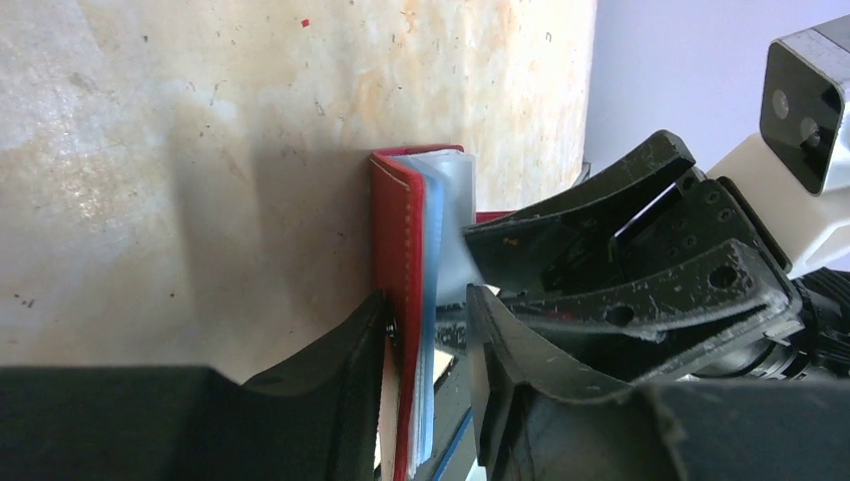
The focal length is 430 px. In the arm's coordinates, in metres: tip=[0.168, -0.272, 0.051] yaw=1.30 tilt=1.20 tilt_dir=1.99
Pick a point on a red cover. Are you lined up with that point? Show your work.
Red cover: pixel (397, 182)
Where the gripper would land if lowered straight down: (337, 279)
Gap right in the image ~ -0.009 m, after correcting for the viewing angle (in raw pixels, the point is right of the landing spot)
Gap up in the image ~ 0.039 m
Image right, in the arm's axes = (cos(yaw), sin(yaw)) = (cos(1.30), sin(1.30)) = (0.267, 0.964)
Image up, in the arm's axes = (-sin(yaw), cos(yaw)) = (-0.964, 0.267)
Move = gap right * image right + gap up * image up = -0.009 * (0.267, 0.964) + 0.039 * (-0.964, 0.267) = (-0.040, 0.002) m
New position = tip + move = (0.168, -0.272) + (-0.040, 0.002) = (0.128, -0.270) m
Distance to move = sqrt((-0.040)**2 + 0.002**2) = 0.040 m
Lined up (within 0.02 m)? 0.040 >= 0.02, so no
